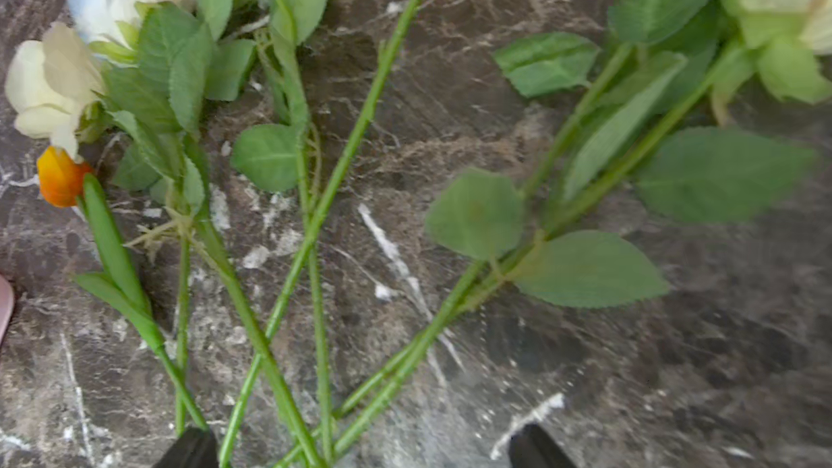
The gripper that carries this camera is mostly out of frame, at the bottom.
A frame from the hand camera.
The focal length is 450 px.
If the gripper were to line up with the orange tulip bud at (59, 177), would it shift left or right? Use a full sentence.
Horizontally, the orange tulip bud at (59, 177) is offset from the gripper to the left.
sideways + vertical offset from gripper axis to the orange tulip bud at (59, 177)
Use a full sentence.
In the tool frame, pointing the fingers straight at the orange tulip bud at (59, 177) calls for a shift of 7.9 in left and 1.5 in down.
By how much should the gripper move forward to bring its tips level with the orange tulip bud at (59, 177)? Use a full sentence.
The orange tulip bud at (59, 177) lies ahead of the gripper tips, along the gripper axis, by 8.4 in.
